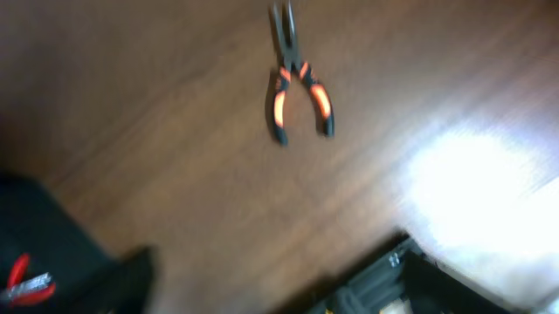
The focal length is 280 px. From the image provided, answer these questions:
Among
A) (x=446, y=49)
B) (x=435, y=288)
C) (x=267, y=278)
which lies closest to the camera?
(x=435, y=288)

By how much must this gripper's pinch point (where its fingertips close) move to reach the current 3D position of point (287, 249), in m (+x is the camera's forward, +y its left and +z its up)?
(0.296, -0.015, -0.094)

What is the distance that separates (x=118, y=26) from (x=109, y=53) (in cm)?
3.6

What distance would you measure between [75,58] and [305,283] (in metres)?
0.433

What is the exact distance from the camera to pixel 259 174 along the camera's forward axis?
37.7cm

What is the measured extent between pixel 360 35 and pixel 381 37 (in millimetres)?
26

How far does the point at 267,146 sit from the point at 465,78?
0.261m

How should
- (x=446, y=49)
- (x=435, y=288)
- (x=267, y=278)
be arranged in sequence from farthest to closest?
(x=267, y=278)
(x=446, y=49)
(x=435, y=288)

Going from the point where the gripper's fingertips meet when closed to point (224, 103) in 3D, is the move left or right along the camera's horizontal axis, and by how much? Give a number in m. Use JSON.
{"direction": "left", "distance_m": 0.068}

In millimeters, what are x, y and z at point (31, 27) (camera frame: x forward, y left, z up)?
(362, 317, 166)

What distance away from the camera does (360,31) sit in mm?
346

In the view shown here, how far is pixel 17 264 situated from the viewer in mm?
404

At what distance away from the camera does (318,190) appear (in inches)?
14.86

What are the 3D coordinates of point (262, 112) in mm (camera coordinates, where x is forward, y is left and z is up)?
(365, 19, 57)

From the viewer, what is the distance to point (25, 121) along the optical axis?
0.380 metres

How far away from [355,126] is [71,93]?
376mm

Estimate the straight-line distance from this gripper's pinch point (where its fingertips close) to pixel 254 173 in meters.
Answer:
0.284

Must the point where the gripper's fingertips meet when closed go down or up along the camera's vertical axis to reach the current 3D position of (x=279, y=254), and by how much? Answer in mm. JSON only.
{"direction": "down", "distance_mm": 102}

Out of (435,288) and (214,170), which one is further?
(214,170)

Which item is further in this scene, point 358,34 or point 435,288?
point 358,34

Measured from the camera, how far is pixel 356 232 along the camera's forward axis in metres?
0.384

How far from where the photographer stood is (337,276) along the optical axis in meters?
0.394

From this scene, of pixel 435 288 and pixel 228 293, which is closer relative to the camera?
pixel 435 288

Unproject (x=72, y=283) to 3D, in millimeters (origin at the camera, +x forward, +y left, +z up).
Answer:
(331, 242, -151)

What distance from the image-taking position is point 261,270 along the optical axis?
0.397 m

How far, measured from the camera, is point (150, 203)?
38.9 cm

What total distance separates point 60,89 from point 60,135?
0.062m
